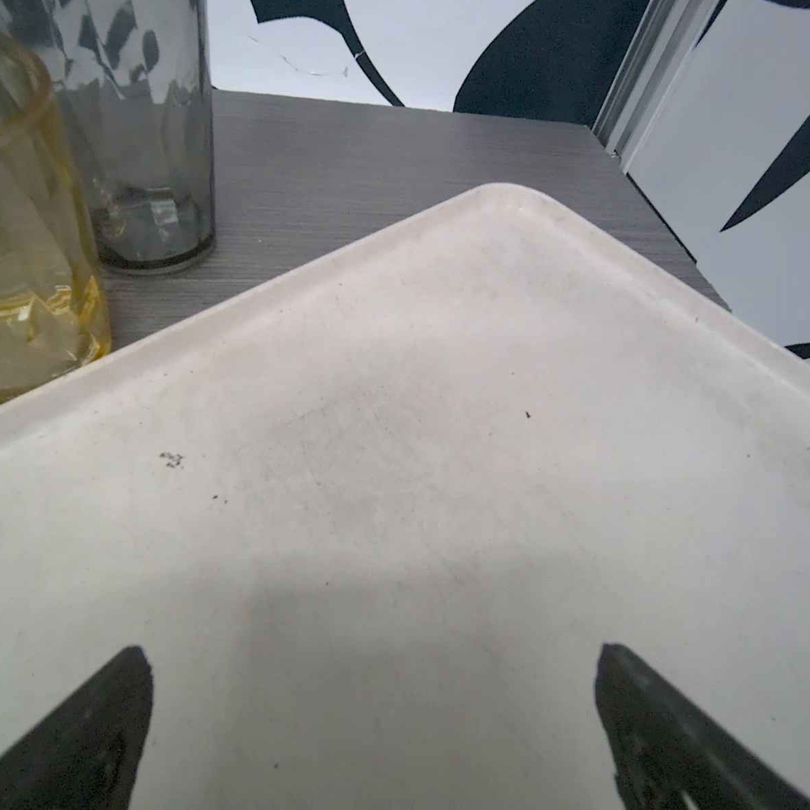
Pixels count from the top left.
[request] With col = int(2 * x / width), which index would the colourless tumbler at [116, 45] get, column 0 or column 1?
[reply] column 0
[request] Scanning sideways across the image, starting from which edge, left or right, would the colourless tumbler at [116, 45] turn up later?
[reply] right
